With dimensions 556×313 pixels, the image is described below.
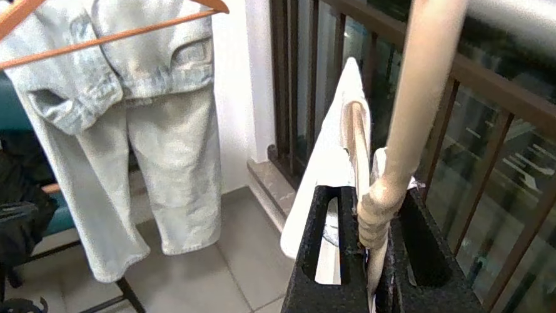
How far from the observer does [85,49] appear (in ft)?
2.755

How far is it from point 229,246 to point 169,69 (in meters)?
0.957

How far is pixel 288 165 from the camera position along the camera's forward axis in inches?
68.56

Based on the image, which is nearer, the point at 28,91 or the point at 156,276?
the point at 28,91

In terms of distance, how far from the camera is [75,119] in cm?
88.8

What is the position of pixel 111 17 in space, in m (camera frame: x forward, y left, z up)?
(0.856, 0.322, 0.272)

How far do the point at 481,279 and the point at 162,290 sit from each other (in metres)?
1.197

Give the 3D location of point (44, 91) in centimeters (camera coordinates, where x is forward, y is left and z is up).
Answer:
(86.6, 45.4, 12.7)

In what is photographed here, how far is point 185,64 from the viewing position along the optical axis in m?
0.968

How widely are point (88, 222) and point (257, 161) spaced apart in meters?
0.876

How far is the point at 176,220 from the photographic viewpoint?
121.7 cm

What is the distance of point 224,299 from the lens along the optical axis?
1538 mm

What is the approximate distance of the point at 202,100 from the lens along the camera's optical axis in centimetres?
104.7

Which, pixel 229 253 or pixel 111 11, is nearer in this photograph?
pixel 111 11

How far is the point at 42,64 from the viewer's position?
32.49 inches

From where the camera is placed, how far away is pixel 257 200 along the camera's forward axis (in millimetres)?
1877

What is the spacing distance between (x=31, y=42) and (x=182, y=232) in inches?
24.96

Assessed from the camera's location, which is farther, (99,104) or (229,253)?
(229,253)

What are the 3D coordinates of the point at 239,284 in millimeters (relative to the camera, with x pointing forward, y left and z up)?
(1580, 144, -494)

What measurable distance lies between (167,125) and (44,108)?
0.867 feet

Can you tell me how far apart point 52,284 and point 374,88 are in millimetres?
1499
